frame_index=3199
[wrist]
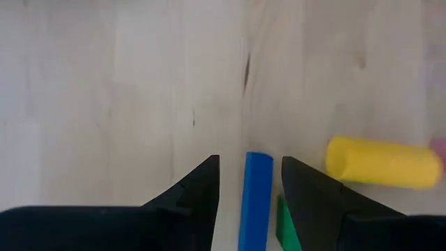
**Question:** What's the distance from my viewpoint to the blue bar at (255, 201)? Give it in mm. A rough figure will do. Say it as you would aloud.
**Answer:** One hundred forty-four millimetres.

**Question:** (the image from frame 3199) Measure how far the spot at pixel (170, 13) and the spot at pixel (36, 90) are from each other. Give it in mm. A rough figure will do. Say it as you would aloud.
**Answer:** One hundred twelve millimetres.

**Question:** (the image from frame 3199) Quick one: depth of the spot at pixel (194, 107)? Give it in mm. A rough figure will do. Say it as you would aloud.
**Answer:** One hundred sixty-five millimetres.

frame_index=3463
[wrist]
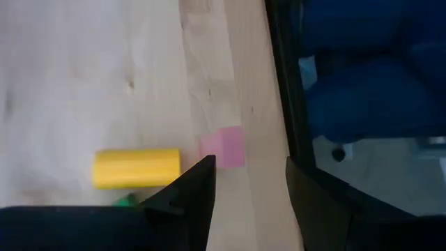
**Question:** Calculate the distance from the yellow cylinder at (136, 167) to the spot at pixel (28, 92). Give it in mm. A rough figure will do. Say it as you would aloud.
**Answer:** One hundred seven millimetres.

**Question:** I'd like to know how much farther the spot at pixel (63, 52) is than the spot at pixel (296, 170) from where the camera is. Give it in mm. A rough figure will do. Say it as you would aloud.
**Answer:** Ninety-five millimetres.

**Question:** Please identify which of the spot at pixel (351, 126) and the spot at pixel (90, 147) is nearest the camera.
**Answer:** The spot at pixel (90, 147).

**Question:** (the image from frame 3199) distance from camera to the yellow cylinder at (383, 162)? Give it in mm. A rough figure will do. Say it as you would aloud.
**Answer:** One hundred thirty-eight millimetres.

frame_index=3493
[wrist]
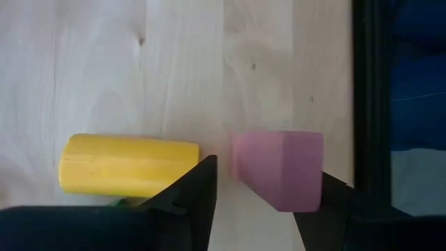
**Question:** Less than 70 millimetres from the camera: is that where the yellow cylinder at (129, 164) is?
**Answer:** No.

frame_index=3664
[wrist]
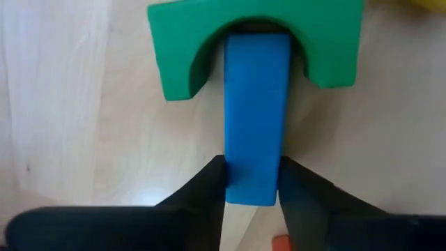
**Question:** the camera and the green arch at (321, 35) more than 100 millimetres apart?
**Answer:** No.

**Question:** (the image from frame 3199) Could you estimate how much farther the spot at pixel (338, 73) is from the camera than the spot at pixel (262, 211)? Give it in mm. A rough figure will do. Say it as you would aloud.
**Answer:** Twenty-seven millimetres.

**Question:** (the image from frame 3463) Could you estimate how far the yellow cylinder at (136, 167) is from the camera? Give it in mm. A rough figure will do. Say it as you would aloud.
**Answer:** One hundred sixty-one millimetres.

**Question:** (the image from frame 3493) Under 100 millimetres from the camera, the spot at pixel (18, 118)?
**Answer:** No.

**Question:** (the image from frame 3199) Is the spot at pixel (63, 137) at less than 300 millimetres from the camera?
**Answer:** Yes.

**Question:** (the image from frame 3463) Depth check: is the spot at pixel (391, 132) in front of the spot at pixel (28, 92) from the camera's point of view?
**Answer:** No.

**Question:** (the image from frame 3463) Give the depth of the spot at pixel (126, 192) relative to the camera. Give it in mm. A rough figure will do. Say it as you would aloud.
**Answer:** One hundred eighty-four millimetres.

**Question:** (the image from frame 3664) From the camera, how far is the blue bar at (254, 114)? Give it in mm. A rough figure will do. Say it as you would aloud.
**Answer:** Eighty-nine millimetres.

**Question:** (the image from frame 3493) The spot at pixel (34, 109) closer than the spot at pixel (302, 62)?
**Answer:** Yes.

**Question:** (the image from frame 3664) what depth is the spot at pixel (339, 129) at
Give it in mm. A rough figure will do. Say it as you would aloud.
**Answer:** One hundred seven millimetres.

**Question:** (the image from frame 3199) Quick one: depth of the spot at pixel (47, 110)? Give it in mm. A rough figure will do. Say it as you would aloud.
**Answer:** One hundred sixty millimetres.

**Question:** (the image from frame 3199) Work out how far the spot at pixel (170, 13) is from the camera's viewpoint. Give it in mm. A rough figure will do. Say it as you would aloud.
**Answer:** One hundred sixty-eight millimetres.

